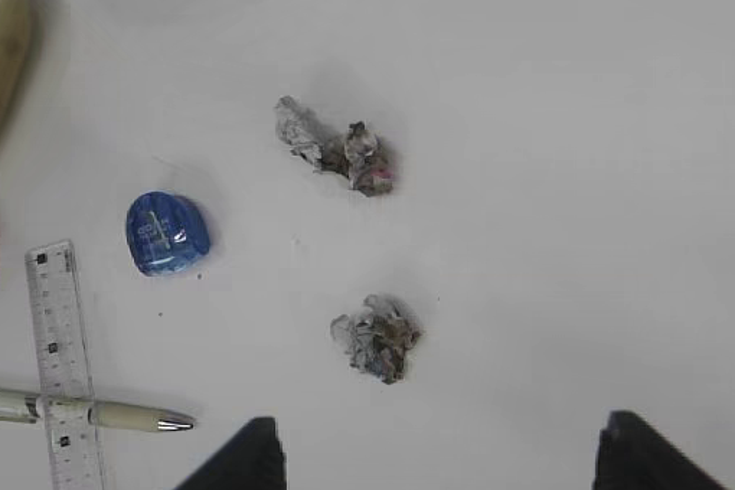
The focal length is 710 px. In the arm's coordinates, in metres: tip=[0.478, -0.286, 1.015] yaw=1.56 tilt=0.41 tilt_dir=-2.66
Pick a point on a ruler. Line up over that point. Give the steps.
Ruler: pixel (75, 459)
Where the gripper would land: (521, 307)
Error right in the picture ≈ -0.233 m
Error up in the picture ≈ -0.084 m
Picture right, in the arm's axes = (cos(yaw), sin(yaw)) = (cos(1.56), sin(1.56)) = (0.011, 1.000)
Picture up, in the arm's axes = (-sin(yaw), cos(yaw)) = (-1.000, 0.011)
Move = error right × picture right + error up × picture up = -0.233 × (0.011, 1.000) + (-0.084) × (-1.000, 0.011) = (0.081, -0.234) m
New position = tip + move = (0.478, -0.286) + (0.081, -0.234) = (0.559, -0.520) m
Distance to move = √(0.081² + (-0.234)²) = 0.248 m
Already lined up (within 0.02 m)? 0.248 ≥ 0.02, so no
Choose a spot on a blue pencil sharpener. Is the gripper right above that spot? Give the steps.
Blue pencil sharpener: pixel (166, 226)
Where the gripper would land: (521, 307)
Error right in the picture ≈ -0.177 m
Error up in the picture ≈ 0.039 m
Picture right, in the arm's axes = (cos(yaw), sin(yaw)) = (cos(1.56), sin(1.56)) = (0.011, 1.000)
Picture up, in the arm's axes = (-sin(yaw), cos(yaw)) = (-1.000, 0.011)
Move = error right × picture right + error up × picture up = -0.177 × (0.011, 1.000) + 0.039 × (-1.000, 0.011) = (-0.041, -0.177) m
New position = tip + move = (0.478, -0.286) + (-0.041, -0.177) = (0.437, -0.463) m
Distance to move = √((-0.041)² + (-0.177)²) = 0.182 m
Lined up (within 0.02 m)? 0.182 ≥ 0.02, so no
